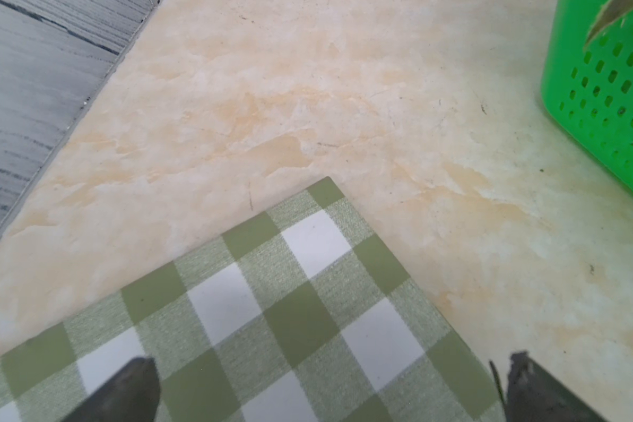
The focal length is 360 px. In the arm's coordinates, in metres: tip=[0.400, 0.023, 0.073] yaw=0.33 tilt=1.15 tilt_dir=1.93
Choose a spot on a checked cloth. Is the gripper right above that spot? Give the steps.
Checked cloth: at (293, 313)
Spot straight below the gripper: (327, 398)
Error right in the picture ≈ -0.014 m
Error up in the picture ≈ 0.029 m
Picture right, in the arm's axes = (cos(yaw), sin(yaw)) = (cos(0.33), sin(0.33)) = (0.946, 0.324)
Picture up, in the arm's axes = (-sin(yaw), cos(yaw)) = (-0.324, 0.946)
Move = error right × picture right + error up × picture up = -0.014 × (0.946, 0.324) + 0.029 × (-0.324, 0.946) = (-0.023, 0.023) m
New position = tip + move = (0.400, 0.023) + (-0.023, 0.023) = (0.377, 0.046) m
Length of the move = √((-0.023)² + 0.023²) = 0.033 m
Lined up (within 0.02 m)? 0.033 ≥ 0.02, so no
